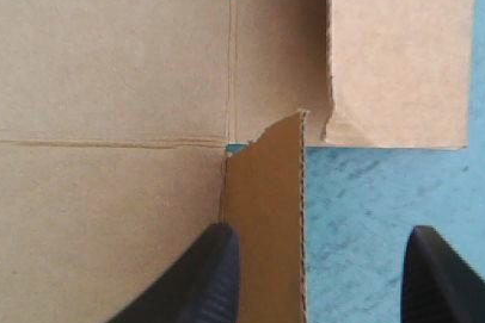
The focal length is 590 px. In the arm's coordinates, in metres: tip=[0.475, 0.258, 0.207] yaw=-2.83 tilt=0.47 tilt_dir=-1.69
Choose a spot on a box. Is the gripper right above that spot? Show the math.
Box: pixel (103, 70)
Where the gripper would land: (295, 243)
Gap right in the image ≈ -0.061 m
Gap up in the image ≈ 0.053 m
Image right, in the arm's axes = (cos(yaw), sin(yaw)) = (cos(-2.83), sin(-2.83)) = (-0.952, -0.307)
Image up, in the arm's axes = (-sin(yaw), cos(yaw)) = (0.307, -0.952)
Move = gap right × image right + gap up × image up = -0.061 × (-0.952, -0.307) + 0.053 × (0.307, -0.952) = (0.074, -0.032) m
Target = tip + move = (0.475, 0.258) + (0.074, -0.032) = (0.549, 0.226) m
Length of the move = √(0.074² + (-0.032)²) = 0.081 m
Lined up (within 0.02 m)? 0.081 ≥ 0.02, so no
